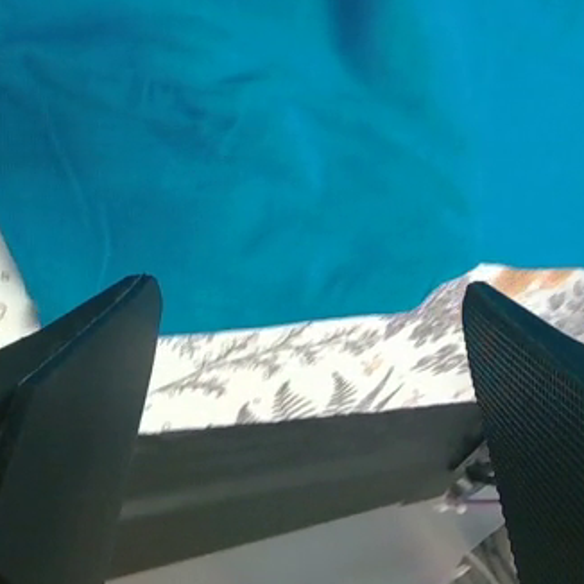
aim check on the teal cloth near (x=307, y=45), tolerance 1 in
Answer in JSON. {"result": true}
